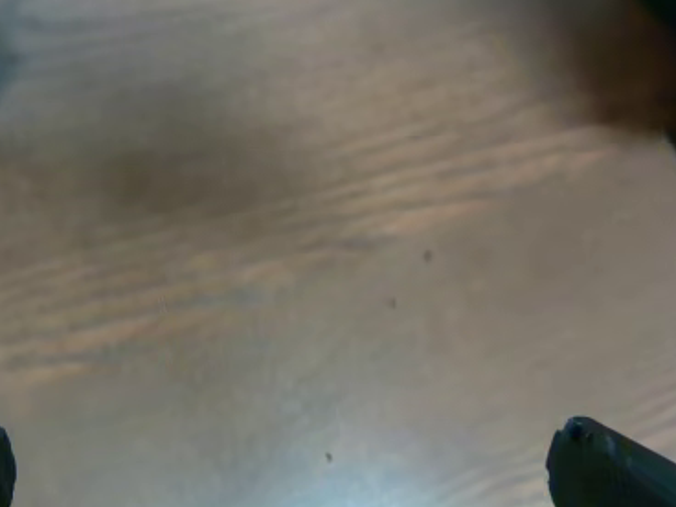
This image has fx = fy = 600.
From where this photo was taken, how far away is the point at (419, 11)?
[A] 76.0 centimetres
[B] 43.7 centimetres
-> B
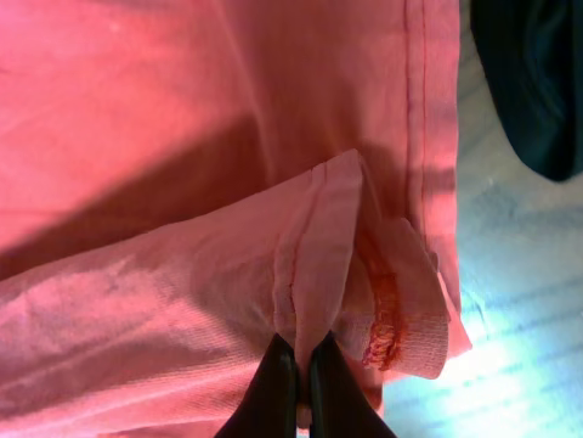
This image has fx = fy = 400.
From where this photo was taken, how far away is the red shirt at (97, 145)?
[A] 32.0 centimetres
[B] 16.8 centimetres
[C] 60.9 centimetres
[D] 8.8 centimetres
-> B
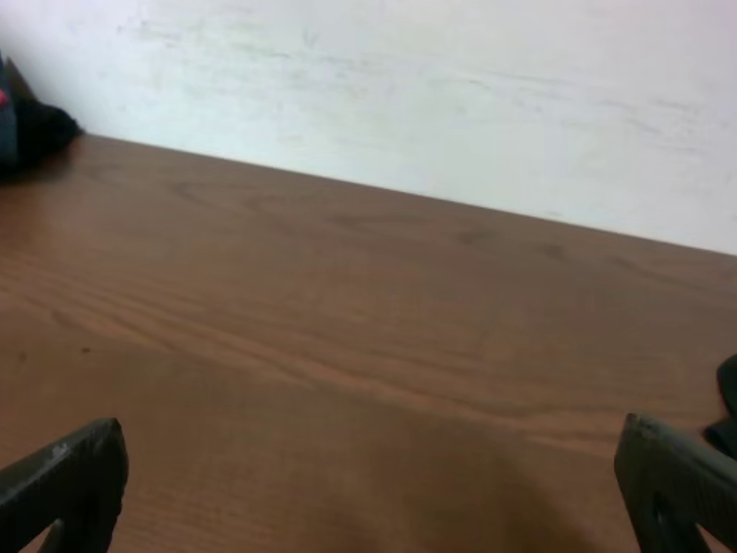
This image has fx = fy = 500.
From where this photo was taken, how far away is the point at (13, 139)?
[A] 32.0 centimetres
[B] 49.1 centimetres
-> B
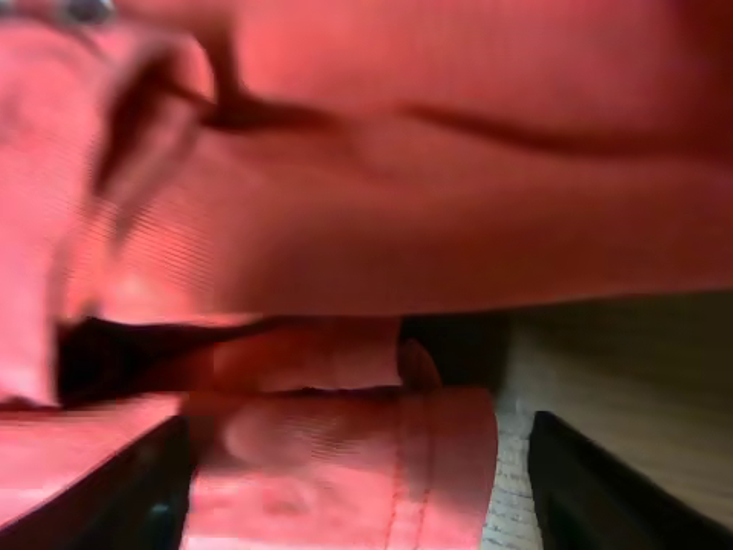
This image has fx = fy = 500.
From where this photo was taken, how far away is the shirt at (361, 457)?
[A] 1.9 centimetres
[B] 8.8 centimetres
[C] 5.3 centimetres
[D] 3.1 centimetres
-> B
